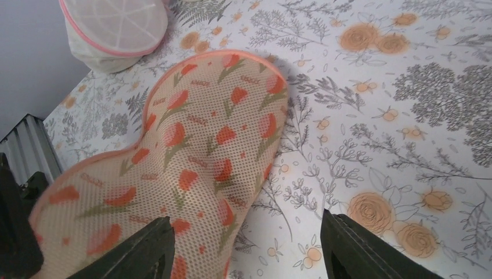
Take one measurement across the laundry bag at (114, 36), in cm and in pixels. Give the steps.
Physical size ≈ 16.1 cm
Edges: (68, 36), (163, 36)
Size in the image = 163 - 68 = 95 px
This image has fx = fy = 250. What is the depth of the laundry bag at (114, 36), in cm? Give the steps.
Depth = focal length × physical size / size in the image = 250 × 16.1 / 95 = 42.4 cm
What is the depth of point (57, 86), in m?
0.583
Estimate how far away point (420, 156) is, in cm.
23.6
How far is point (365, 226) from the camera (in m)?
0.231
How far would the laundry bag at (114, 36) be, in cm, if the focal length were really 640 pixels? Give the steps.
Depth = focal length × physical size / size in the image = 640 × 16.1 / 95 = 108.5 cm
